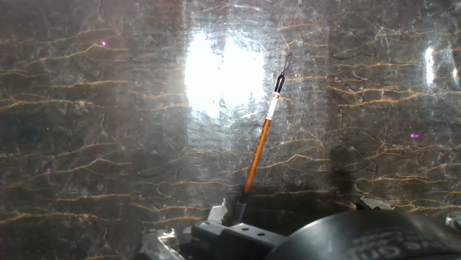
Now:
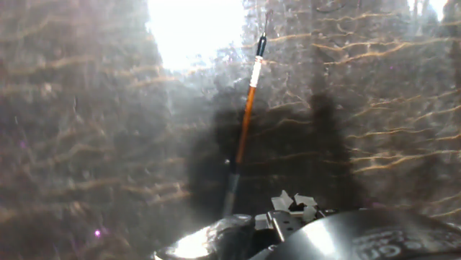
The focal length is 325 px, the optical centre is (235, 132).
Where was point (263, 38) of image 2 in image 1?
[282, 77]
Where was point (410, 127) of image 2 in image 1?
[423, 176]
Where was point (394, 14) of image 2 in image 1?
[408, 65]
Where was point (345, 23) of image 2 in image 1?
[360, 70]
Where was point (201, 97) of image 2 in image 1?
[218, 125]
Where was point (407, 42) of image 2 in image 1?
[421, 92]
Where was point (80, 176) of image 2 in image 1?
[94, 188]
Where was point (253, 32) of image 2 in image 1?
[273, 71]
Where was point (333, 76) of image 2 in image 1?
[346, 117]
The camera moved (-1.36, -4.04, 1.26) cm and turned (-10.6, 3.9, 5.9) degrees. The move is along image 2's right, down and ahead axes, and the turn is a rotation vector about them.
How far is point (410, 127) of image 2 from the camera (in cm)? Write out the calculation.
In image 1: (423, 176)
Lens distortion: small
With the camera's turn undone = (423, 176) rotated by (10.6, -3.9, -5.9) degrees = (394, 98)
Shift in y = 98 - 127 = -29 px
Pixels from centre = 98 - 132 = -34 px
Depth = (focal length × move down - pixels from centre × move ahead) / shift = (325 × (-4.04) - (-34) × 1.26) / (-29) = (-1313 - (-42.84)) / (-29) = -1270.16 / (-29) = 43.8 cm
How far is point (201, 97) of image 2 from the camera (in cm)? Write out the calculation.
In image 1: (218, 125)
Lens distortion: small
With the camera's turn undone = (218, 125) rotated by (10.6, -3.9, -5.9) degrees = (191, 67)
Shift in y = 67 - 97 = -30 px
Pixels from centre = 67 - 132 = -65 px
Depth = (focal length × move down - pixels from centre × move ahead) / shift = (325 × (-4.04) - (-65) × 1.26) / (-30) = (-1313 - (-81.9)) / (-30) = -1231.1 / (-30) = 41.0 cm
